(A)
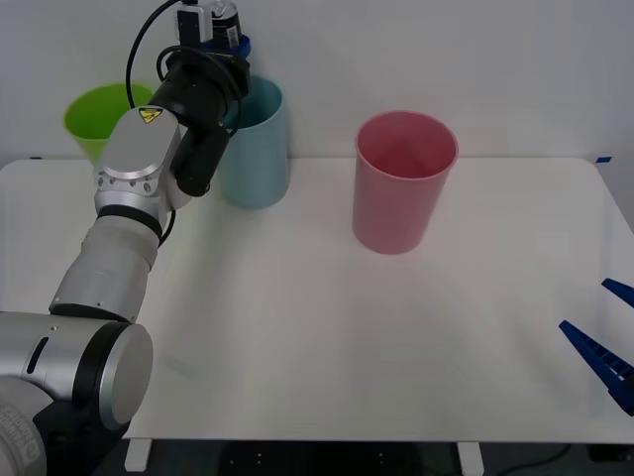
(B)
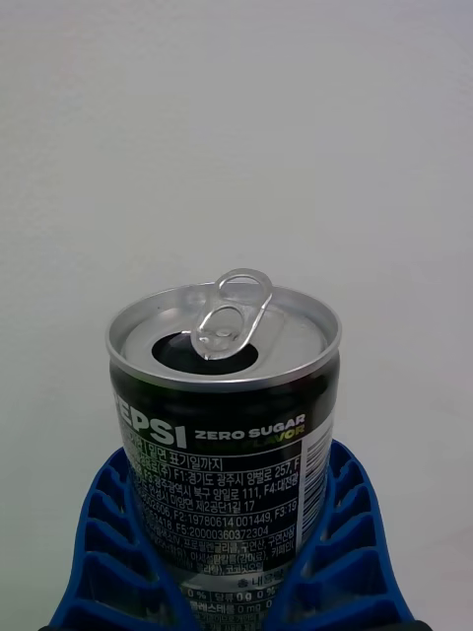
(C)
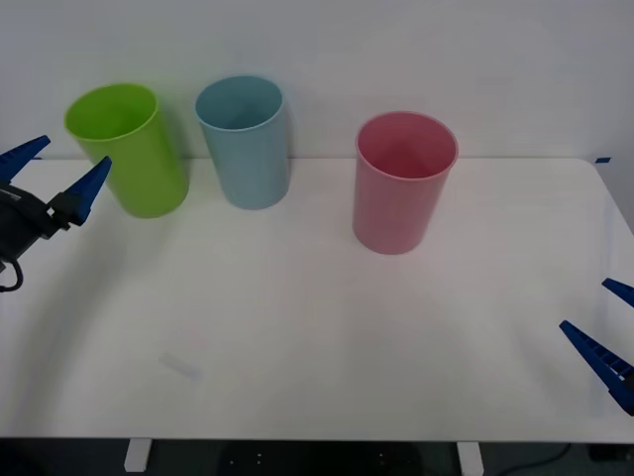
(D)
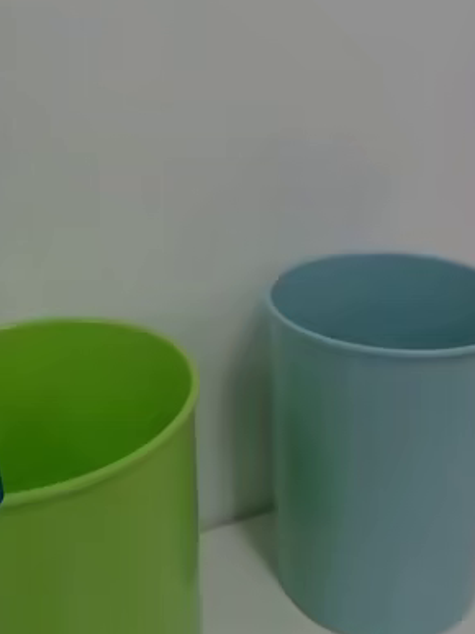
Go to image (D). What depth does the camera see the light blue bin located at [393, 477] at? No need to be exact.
About 38 centimetres.

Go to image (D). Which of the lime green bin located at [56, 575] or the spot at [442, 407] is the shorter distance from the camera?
That would be the lime green bin located at [56, 575].

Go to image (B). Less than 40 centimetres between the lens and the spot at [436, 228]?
yes

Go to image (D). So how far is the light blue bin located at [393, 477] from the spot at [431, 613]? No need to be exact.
12 centimetres or so.

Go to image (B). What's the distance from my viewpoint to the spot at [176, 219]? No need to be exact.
That's 16 centimetres.

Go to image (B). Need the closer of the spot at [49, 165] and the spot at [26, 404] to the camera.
The spot at [49, 165], by the look of it.

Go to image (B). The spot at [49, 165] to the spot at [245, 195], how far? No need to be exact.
8 centimetres

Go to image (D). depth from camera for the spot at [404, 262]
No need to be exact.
The depth is 47 centimetres.

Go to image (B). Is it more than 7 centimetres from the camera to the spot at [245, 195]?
yes

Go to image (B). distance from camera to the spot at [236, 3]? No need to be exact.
It's about 14 centimetres away.

